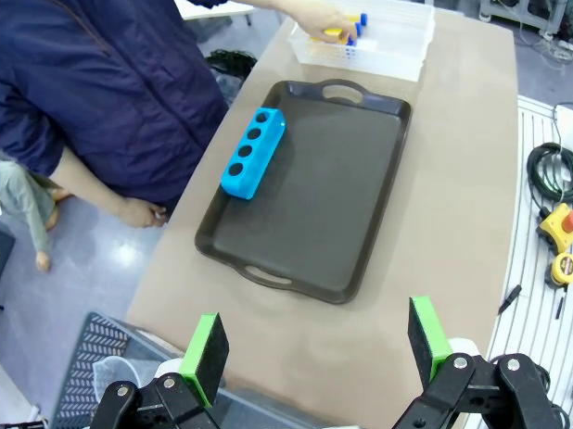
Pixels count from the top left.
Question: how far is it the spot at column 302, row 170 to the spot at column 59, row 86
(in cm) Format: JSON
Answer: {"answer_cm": 46.5}

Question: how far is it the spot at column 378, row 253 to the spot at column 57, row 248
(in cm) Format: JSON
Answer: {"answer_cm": 219.6}

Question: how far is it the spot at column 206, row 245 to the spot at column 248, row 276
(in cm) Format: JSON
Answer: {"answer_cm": 11.3}

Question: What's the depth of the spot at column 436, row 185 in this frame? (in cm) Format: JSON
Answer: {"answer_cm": 53.2}

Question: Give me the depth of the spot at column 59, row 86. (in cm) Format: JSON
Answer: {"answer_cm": 46.1}

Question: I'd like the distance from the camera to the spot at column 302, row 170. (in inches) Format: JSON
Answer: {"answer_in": 23.5}

